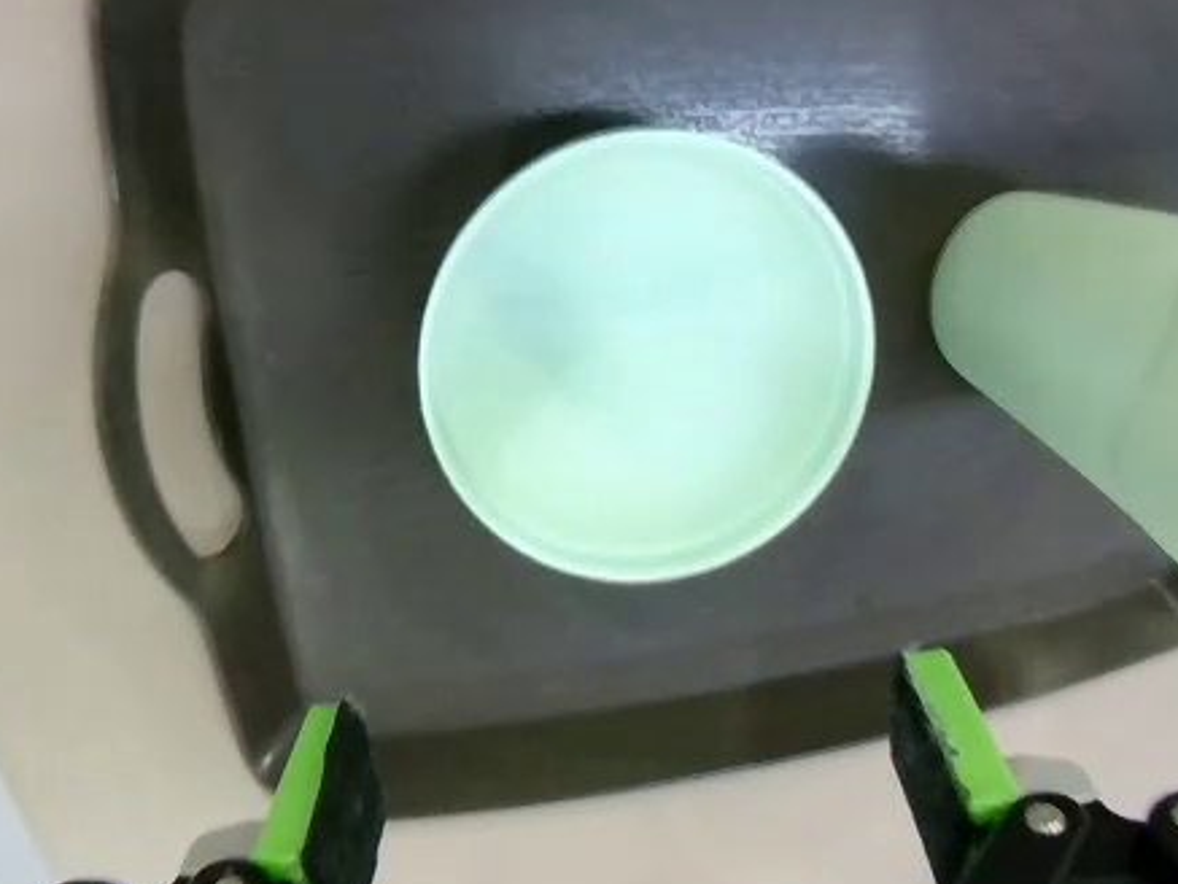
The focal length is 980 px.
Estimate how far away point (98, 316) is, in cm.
27.4
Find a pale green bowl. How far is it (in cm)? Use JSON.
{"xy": [648, 340], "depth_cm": 29.3}
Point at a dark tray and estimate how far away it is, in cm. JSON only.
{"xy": [343, 44], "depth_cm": 26.4}
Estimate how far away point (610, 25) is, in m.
0.277
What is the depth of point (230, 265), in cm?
27.5
